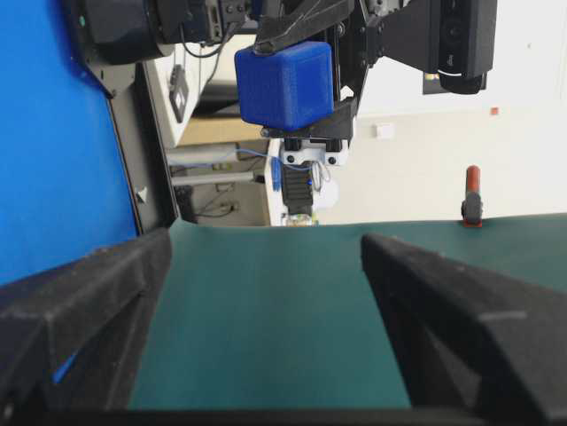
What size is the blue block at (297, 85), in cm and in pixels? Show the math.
Physical span: about 5.2 cm
Opposite edges: (239, 92), (332, 82)
Apparent span = sqrt((332 - 239)^2 + (92 - 82)^2) = 94 px
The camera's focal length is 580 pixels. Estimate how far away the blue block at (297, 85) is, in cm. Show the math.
Depth = focal length * physical span / apparent span = 580 * 5.2 / 94 = 32.1 cm
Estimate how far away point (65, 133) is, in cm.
63.6
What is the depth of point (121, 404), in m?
0.124
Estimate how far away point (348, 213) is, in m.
3.178
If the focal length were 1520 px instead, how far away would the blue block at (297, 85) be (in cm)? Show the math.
Depth = focal length * physical span / apparent span = 1520 * 5.2 / 94 = 84.1 cm
